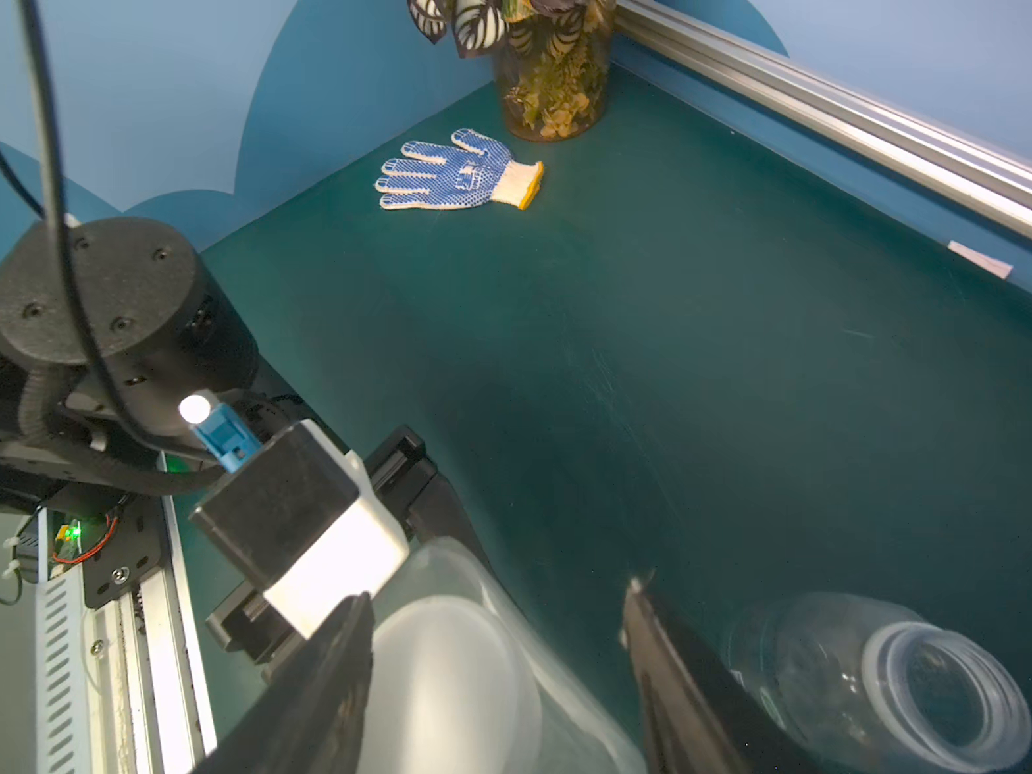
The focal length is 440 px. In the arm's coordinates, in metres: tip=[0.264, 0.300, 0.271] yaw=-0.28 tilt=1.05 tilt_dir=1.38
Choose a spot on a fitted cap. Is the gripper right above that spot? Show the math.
Fitted cap: pixel (445, 678)
Spot straight below the gripper: (548, 663)
Gap right in the picture ≈ -0.010 m
Gap up in the picture ≈ -0.009 m
Picture right, in the arm's axes = (cos(yaw), sin(yaw)) = (cos(-0.28), sin(-0.28)) = (0.961, -0.276)
Picture up, in the arm's axes = (-sin(yaw), cos(yaw)) = (0.276, 0.961)
Move = gap right × picture right + gap up × picture up = -0.010 × (0.961, -0.276) + (-0.009) × (0.276, 0.961) = (-0.012, -0.006) m
Goal = tip + move = (0.264, 0.300) + (-0.012, -0.006) = (0.252, 0.294) m
Distance to move = √((-0.012)² + (-0.006)²) = 0.013 m
Lined up (within 0.02 m)? 0.013 < 0.02, so yes
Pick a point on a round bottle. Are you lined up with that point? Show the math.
Round bottle: pixel (884, 683)
Spot straight below the gripper: (548, 663)
Gap right in the picture ≈ 0.127 m
Gap up in the picture ≈ -0.009 m
Picture right, in the arm's axes = (cos(yaw), sin(yaw)) = (cos(-0.28), sin(-0.28)) = (0.961, -0.276)
Picture up, in the arm's axes = (-sin(yaw), cos(yaw)) = (0.276, 0.961)
Move = gap right × picture right + gap up × picture up = 0.127 × (0.961, -0.276) + (-0.009) × (0.276, 0.961) = (0.120, -0.044) m
Goal = tip + move = (0.264, 0.300) + (0.120, -0.044) = (0.384, 0.256) m
Distance to move = √(0.120² + (-0.044)²) = 0.128 m
Lined up (within 0.02 m)? 0.128 ≥ 0.02, so no
